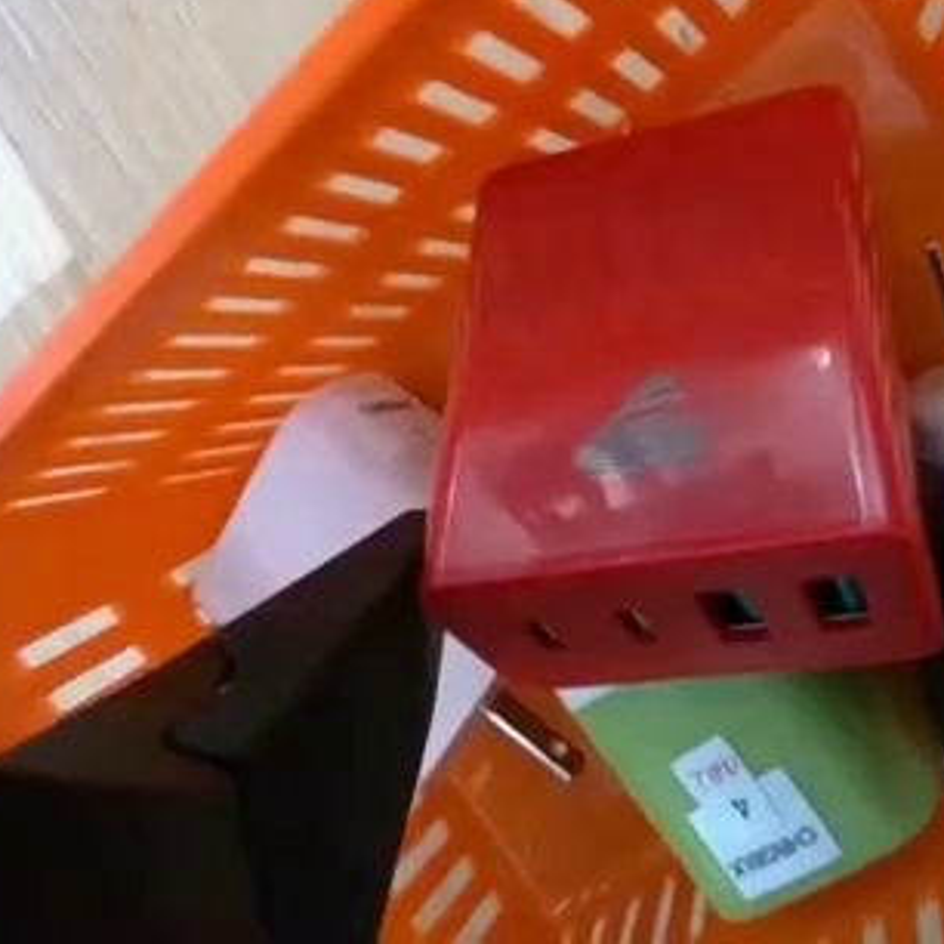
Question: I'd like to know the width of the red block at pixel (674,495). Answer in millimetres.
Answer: 40 millimetres

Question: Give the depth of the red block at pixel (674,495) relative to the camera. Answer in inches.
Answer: 3.2 inches

